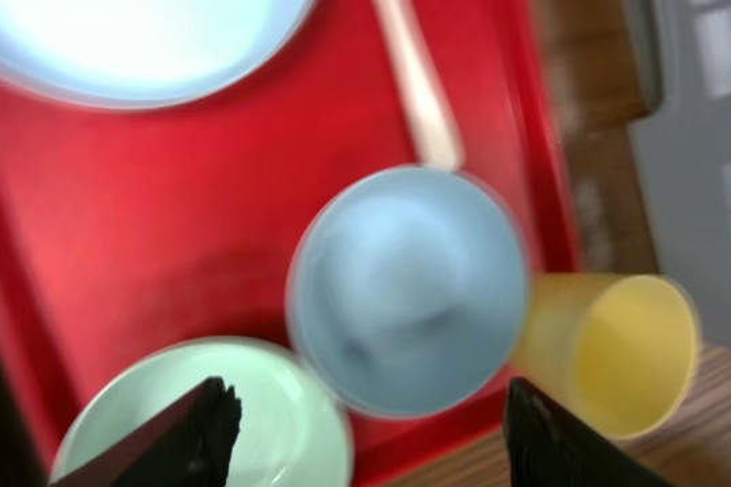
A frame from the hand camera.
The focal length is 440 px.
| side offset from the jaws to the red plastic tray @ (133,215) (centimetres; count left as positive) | +11.4 |
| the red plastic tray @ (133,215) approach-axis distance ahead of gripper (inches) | 4.9 |
